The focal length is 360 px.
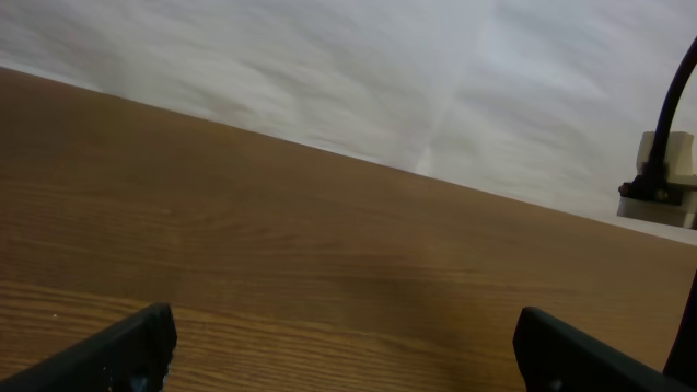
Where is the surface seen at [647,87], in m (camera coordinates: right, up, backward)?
(0.525, 0.192, -0.631)

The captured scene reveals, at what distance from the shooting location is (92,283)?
27.3 centimetres

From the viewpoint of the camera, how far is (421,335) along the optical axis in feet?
1.11

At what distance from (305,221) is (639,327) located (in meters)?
0.46

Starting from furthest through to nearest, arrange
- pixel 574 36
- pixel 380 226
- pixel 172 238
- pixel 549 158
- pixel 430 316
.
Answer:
pixel 549 158, pixel 574 36, pixel 380 226, pixel 430 316, pixel 172 238

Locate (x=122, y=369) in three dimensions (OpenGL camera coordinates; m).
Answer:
(-0.051, -0.039, -0.078)

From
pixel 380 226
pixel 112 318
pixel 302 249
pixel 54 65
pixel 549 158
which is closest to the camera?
pixel 112 318

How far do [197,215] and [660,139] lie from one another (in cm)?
38.6

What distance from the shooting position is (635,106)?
0.65 metres

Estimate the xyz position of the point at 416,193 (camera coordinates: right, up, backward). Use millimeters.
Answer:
(115, 5, -609)

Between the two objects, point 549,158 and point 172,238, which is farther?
point 549,158

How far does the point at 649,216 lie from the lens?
206 mm

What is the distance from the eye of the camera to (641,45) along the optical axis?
592 mm

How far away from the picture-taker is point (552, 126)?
0.66 m

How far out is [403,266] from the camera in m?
0.42

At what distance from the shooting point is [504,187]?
721mm

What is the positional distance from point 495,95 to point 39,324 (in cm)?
65.5

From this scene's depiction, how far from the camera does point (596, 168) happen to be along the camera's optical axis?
0.72m

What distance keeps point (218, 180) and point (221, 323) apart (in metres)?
0.22

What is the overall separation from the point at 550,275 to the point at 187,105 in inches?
24.41

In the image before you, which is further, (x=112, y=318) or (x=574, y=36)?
(x=574, y=36)

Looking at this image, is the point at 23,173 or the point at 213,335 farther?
the point at 23,173

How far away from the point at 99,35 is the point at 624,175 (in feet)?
3.20
